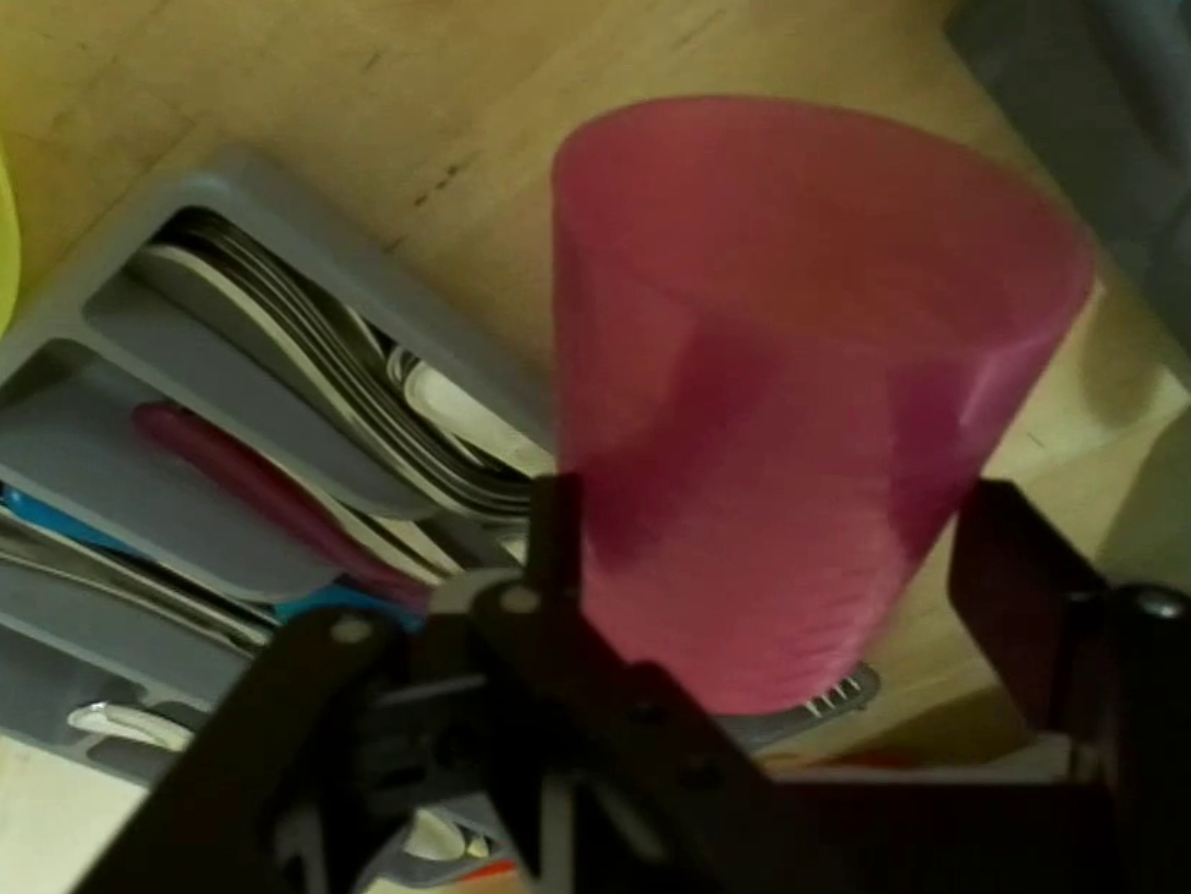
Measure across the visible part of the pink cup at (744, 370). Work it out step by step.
True size ≈ 6.4 cm
Opposite edges: (555, 255), (959, 501)
Apparent size = √((959 − 555)² + (501 − 255)²) = 473 px
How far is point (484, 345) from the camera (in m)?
0.307
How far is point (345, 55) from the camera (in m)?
0.264
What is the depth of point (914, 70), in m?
0.271
